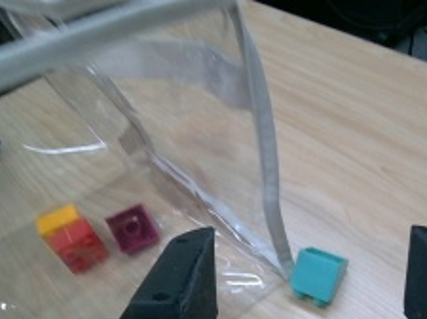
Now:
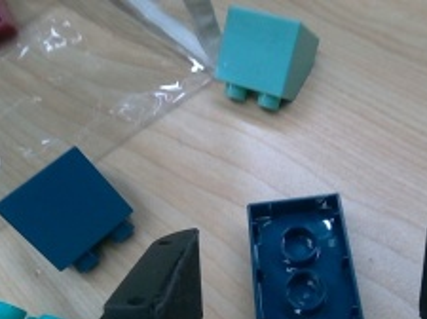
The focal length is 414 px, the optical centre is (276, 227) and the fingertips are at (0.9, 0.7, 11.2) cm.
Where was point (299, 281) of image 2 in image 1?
out of view
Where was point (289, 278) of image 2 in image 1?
out of view
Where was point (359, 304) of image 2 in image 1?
out of view
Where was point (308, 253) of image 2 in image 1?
out of view
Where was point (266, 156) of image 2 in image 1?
out of view
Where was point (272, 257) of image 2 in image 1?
out of view
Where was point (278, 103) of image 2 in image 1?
[325, 303]
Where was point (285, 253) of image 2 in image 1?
out of view
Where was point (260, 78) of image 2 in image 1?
[316, 290]
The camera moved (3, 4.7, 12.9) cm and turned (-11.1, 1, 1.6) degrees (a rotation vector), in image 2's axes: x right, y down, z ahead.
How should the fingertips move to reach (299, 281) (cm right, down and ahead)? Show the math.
Match in image 1: out of view, so can't triangulate
Estimated depth ≈ 13.2 cm
Right of the camera = (x - centre x) * depth / focal length = (299 - 276) * 13.2 / 414 = 0.7 cm
Down from the camera = (y - centre y) * depth / focal length = (281 - 227) * 13.2 / 414 = 1.7 cm
Offset = (right, down, depth) - fingertips = (0.7, 1.7, 13.2) - (0.9, 0.7, 11.2) = (-0.2, 1.0, 2.0) cm
Between the fingers? no
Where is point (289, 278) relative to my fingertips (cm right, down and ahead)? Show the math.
Match in image 1: out of view, so can't triangulate
Estimated depth ≈ 12.8 cm
Right of the camera = (x - centre x) * depth / focal length = (289 - 276) * 12.8 / 414 = 0.4 cm
Down from the camera = (y - centre y) * depth / focal length = (278 - 227) * 12.8 / 414 = 1.6 cm
Offset = (right, down, depth) - fingertips = (0.4, 1.6, 12.8) - (0.9, 0.7, 11.2) = (-0.5, 0.9, 1.6) cm
Between the fingers? maybe
